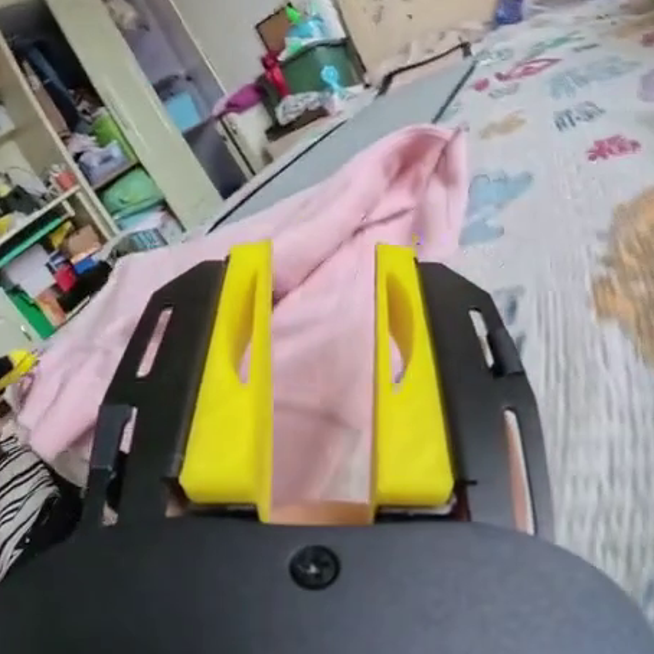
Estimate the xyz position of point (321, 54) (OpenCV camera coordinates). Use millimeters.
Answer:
(-27, -1728, 2220)

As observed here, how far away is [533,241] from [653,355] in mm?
148

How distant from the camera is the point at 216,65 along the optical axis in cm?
290.7

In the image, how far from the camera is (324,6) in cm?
221.3

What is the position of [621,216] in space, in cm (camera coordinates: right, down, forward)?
(21.9, -7.2, 24.8)

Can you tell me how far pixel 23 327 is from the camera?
2.263 meters

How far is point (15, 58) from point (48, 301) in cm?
191.2

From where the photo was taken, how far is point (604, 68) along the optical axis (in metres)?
0.492

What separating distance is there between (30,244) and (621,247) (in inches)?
124.75

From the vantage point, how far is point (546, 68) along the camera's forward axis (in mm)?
643

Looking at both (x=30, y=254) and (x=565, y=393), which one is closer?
(x=565, y=393)

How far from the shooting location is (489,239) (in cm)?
32.7

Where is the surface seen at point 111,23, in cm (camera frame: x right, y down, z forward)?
(-183.1, -245.1, 248.5)

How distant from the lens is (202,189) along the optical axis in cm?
326.9

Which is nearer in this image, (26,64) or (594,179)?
(594,179)

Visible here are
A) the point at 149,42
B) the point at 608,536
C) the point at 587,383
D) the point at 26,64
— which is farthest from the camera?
the point at 149,42

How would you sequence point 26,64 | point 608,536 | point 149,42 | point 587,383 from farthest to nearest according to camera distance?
point 149,42 > point 26,64 > point 587,383 > point 608,536

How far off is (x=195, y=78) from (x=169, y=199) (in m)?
1.190

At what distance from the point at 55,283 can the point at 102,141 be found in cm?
117.5

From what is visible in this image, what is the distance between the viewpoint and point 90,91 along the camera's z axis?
2.597 m

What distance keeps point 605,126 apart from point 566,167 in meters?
0.101

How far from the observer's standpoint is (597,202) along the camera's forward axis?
277 millimetres
